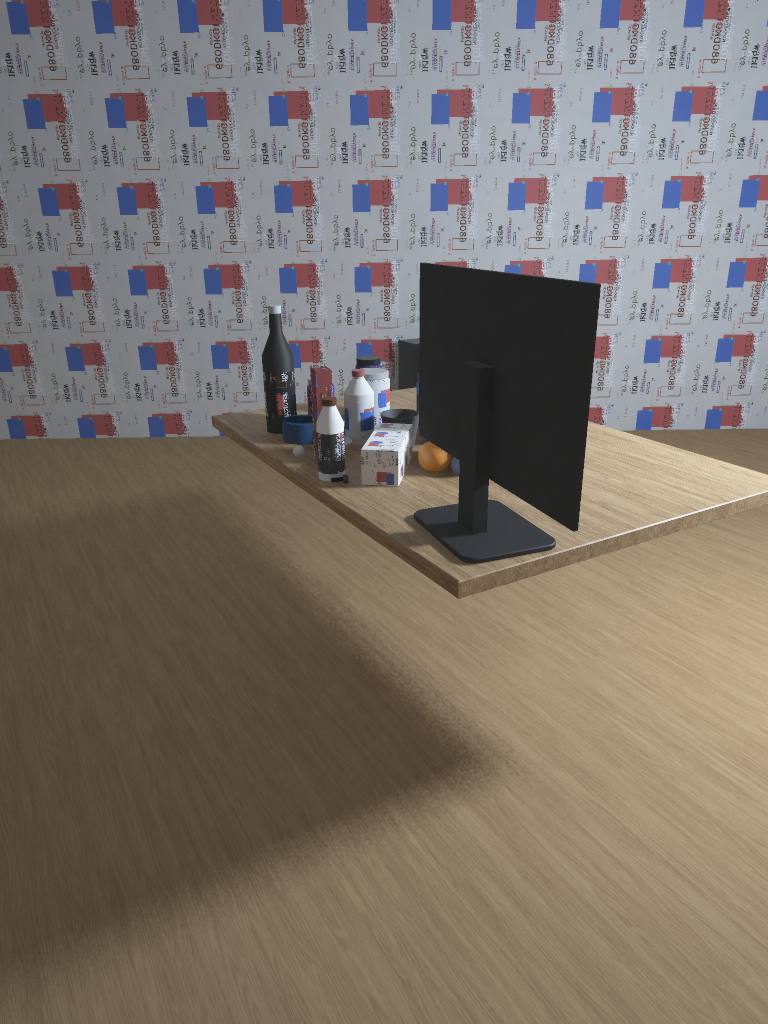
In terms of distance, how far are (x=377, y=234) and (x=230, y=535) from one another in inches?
73.12

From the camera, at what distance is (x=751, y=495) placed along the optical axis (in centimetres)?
137.9

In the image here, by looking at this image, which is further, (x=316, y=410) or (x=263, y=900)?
(x=316, y=410)

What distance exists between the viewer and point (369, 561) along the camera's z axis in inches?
103.27

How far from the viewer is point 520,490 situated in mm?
1088

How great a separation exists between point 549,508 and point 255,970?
0.889 m

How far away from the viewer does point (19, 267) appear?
3.814 m

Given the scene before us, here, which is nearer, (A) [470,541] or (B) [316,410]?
(A) [470,541]

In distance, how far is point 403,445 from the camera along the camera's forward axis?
1.482 meters

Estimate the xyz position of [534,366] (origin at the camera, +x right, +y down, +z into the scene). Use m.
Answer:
(0.205, -0.198, 1.004)

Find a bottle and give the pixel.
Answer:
[358,409]

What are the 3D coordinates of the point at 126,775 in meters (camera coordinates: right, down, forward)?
(-0.568, 0.582, 1.626)

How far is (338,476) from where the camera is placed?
147.8 cm

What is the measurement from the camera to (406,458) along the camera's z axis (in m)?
1.537

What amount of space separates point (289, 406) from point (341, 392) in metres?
2.321

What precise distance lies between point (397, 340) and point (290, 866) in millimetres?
3044

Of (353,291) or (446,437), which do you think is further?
(353,291)

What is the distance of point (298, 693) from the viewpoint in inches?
74.79
